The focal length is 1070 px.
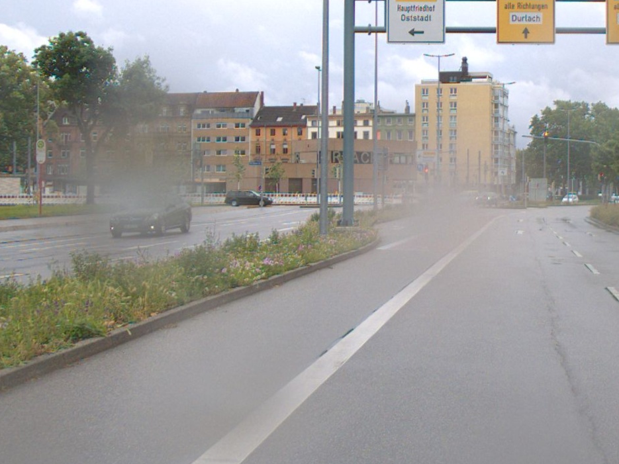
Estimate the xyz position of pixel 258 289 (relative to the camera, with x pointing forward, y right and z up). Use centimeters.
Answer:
(1476, -68, -74)

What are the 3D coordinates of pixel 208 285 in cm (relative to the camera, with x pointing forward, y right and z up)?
(1320, -121, -61)

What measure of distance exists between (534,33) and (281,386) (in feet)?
81.6

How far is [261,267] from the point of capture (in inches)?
628

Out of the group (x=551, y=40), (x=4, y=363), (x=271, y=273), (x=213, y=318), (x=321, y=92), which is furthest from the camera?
(x=551, y=40)

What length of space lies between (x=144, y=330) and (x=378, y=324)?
2580 mm

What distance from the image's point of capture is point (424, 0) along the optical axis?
103 ft

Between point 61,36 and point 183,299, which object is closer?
point 183,299

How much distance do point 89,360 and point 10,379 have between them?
125cm

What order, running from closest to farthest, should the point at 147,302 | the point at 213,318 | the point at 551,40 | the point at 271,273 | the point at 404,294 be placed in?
1. the point at 147,302
2. the point at 213,318
3. the point at 404,294
4. the point at 271,273
5. the point at 551,40

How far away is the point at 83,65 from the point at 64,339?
211 ft

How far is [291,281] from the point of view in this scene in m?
16.6

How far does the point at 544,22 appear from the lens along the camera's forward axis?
31.0 m

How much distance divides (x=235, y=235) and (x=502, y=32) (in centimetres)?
1339

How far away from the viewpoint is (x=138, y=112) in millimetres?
71973

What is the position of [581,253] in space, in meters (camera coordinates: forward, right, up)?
(26.09, 6.74, -0.54)

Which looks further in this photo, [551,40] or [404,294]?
[551,40]

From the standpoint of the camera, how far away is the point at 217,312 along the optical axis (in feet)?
40.2

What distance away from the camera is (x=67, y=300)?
34.9 ft

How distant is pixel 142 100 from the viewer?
238 feet

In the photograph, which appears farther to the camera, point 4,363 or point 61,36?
point 61,36

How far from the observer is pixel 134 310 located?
35.5 feet

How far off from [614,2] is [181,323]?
76.4 ft
